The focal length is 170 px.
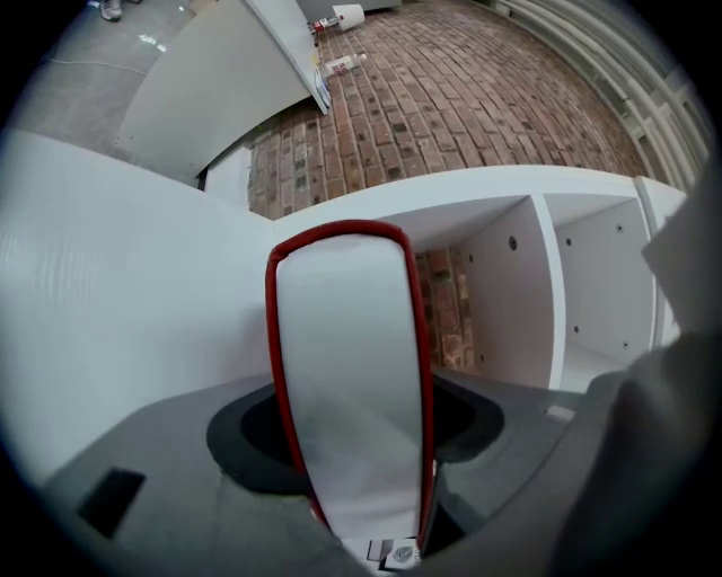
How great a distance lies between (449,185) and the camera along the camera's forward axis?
0.12 meters

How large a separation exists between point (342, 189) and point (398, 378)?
0.52 m

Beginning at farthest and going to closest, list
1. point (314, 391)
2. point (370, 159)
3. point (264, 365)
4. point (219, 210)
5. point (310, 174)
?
point (310, 174), point (370, 159), point (264, 365), point (219, 210), point (314, 391)

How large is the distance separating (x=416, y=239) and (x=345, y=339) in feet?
0.65

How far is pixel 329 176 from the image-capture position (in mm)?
473

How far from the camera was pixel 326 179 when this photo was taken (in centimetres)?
47.6

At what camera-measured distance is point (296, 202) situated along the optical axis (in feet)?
1.65

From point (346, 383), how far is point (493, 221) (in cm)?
22.9

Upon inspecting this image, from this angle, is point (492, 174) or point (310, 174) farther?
point (310, 174)

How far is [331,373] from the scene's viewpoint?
66 mm

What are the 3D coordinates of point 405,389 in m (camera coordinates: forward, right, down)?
(0.064, 0.018, 0.044)

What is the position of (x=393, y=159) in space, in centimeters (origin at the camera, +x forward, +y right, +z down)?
(42.6, 9.1, -36.8)

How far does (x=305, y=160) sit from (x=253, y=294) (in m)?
0.58

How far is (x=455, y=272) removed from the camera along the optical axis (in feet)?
1.29

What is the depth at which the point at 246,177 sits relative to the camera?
552 mm

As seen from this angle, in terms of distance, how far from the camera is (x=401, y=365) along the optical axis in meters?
0.07

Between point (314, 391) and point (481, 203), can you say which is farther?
point (481, 203)
